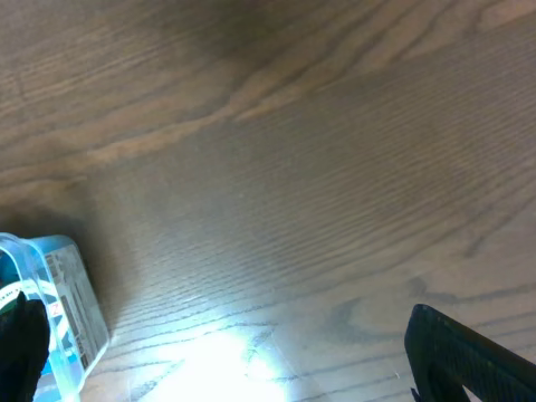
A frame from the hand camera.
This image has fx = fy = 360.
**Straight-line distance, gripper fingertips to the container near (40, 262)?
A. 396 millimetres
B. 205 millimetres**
B. 205 millimetres

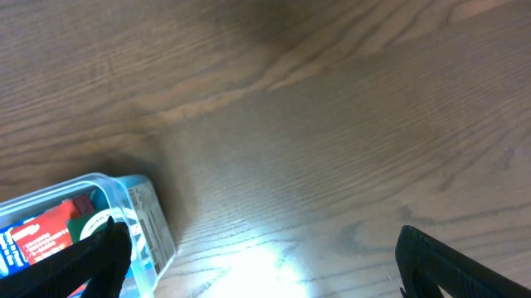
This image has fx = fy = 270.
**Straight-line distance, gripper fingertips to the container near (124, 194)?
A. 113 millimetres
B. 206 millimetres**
B. 206 millimetres

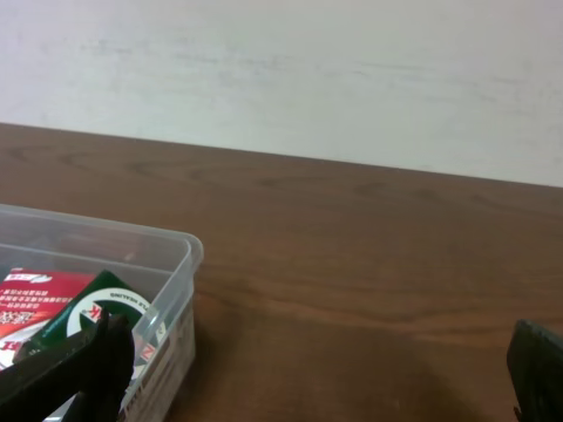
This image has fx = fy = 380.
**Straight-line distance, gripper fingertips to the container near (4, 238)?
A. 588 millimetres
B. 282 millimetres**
B. 282 millimetres

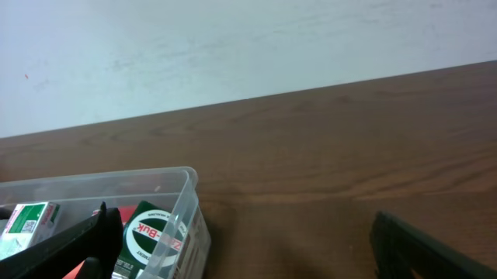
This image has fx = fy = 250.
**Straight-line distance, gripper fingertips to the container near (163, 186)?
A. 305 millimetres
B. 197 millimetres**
B. 197 millimetres

